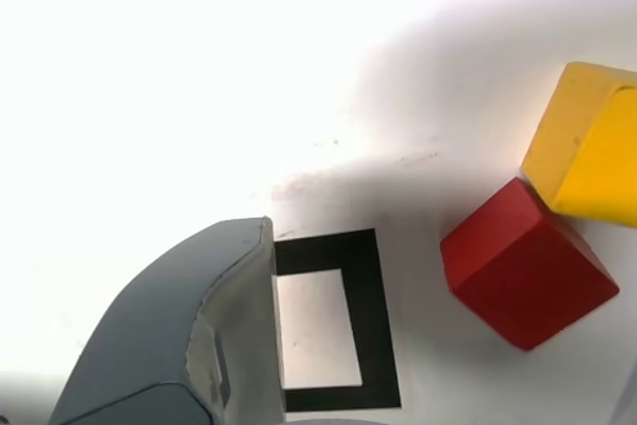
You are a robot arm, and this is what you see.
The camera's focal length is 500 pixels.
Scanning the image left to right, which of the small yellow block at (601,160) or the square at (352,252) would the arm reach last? The small yellow block
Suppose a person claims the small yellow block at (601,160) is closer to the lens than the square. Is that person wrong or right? Right
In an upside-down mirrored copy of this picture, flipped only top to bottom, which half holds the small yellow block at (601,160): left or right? Right
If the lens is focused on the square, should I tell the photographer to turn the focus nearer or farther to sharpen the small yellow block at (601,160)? Nearer
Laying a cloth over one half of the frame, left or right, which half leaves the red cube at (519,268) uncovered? Left
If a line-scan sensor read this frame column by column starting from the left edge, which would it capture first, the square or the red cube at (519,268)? The square
